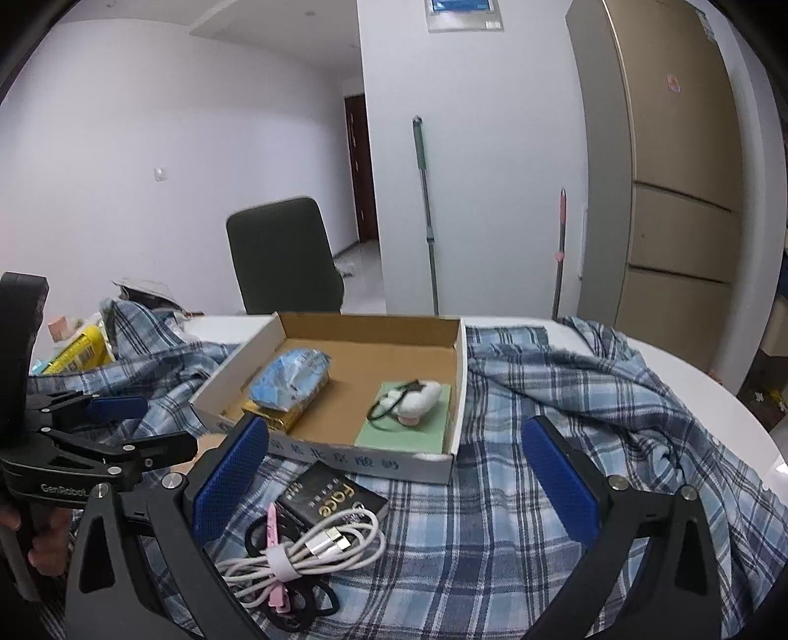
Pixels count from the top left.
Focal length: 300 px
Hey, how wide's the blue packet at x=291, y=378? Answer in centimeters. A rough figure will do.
approximately 5 centimeters

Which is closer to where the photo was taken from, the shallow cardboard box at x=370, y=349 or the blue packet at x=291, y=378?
the blue packet

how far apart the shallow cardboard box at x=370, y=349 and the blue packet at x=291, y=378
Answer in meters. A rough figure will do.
approximately 0.12 meters

